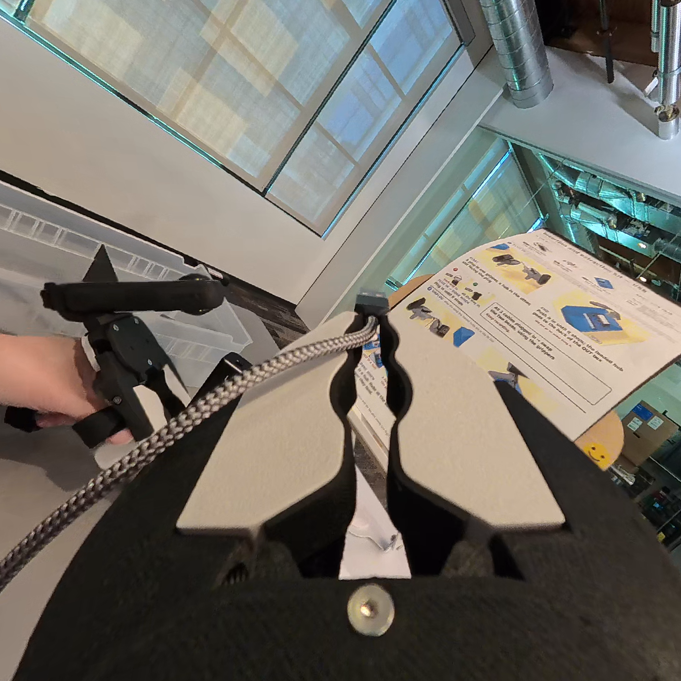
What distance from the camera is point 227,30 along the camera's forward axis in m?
2.474

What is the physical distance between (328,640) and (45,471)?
39.6 cm

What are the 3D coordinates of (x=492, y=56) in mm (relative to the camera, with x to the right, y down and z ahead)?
(1338, -2461, 3253)

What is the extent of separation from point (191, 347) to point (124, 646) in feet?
1.620

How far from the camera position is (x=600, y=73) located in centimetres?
273.5

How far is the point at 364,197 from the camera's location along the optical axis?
11.874ft

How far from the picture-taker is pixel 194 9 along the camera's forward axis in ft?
7.692

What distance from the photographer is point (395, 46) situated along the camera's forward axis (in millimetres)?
3000

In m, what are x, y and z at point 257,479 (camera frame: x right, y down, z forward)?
(-0.015, 0.026, 0.074)

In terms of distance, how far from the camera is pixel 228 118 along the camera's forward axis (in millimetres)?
2769

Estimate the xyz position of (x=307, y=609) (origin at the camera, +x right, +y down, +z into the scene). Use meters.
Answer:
(-0.004, 0.035, 0.051)

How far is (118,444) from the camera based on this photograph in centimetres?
32.9

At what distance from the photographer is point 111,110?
7.908 ft

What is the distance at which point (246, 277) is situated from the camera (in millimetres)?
3531
